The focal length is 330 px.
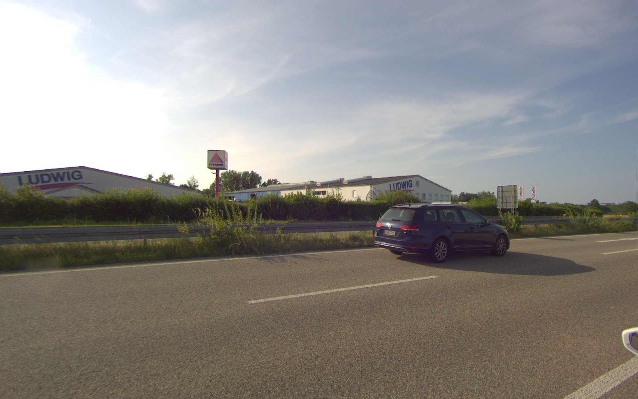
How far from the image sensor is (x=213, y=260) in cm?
775

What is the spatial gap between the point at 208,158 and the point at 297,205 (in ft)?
46.5

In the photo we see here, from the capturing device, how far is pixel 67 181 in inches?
1642

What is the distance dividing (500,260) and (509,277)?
6.82ft

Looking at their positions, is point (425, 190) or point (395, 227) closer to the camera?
point (395, 227)

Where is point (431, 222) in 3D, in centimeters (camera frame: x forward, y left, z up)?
(827, -278, -51)

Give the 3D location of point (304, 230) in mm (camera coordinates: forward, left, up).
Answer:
(11455, 585, -975)

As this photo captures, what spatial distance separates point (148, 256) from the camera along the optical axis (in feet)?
26.2

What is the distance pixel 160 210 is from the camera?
27283mm

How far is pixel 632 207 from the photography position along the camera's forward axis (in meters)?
27.0

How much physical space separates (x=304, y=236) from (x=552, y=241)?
32.8 feet

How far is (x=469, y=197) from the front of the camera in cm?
4851

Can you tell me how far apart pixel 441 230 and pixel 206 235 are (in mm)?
6538

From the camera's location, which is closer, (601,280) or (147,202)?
(601,280)

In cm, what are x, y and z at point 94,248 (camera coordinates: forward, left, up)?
(814, 565, -112)

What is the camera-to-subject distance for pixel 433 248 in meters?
8.40

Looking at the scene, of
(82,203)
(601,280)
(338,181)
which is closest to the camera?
(601,280)

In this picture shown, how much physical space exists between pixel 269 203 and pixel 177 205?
26.0 feet

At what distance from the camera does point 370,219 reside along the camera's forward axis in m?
7.54

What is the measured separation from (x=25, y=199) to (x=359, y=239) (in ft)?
93.2

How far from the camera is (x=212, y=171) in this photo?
40047mm

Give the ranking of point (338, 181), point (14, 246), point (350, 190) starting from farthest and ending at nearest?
1. point (338, 181)
2. point (350, 190)
3. point (14, 246)

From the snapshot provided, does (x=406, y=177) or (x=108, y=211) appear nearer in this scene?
(x=108, y=211)
